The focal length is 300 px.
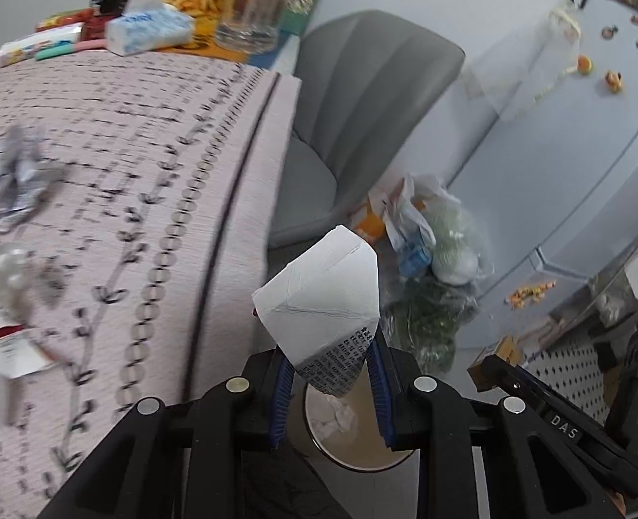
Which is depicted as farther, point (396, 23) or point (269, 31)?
point (396, 23)

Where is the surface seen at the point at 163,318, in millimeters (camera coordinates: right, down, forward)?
(-83, 32, 144)

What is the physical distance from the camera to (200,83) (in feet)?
1.006

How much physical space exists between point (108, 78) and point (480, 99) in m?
1.073

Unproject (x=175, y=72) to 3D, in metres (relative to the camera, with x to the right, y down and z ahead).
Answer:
(-0.194, -0.247, 0.310)

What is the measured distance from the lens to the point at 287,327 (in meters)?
0.103

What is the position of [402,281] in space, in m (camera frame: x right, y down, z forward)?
(0.283, 0.076, 0.990)

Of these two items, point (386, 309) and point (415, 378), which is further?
point (386, 309)

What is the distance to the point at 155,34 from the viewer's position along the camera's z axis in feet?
1.040

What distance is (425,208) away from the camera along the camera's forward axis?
96.1 cm

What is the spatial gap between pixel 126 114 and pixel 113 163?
83 mm

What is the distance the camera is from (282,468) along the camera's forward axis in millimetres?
270

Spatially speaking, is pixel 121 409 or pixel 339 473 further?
pixel 339 473

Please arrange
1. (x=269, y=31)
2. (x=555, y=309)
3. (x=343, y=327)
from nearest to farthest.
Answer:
1. (x=343, y=327)
2. (x=269, y=31)
3. (x=555, y=309)

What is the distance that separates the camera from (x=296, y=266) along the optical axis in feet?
0.357

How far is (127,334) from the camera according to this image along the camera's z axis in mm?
130

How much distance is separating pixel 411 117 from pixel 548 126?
0.541 m

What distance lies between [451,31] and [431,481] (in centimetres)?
103.8

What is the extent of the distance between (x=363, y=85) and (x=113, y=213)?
711 millimetres

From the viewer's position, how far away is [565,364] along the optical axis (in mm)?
1326

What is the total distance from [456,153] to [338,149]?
55.9 cm

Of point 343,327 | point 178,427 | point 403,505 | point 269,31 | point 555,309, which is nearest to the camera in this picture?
point 178,427

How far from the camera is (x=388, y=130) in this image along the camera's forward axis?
0.563 metres
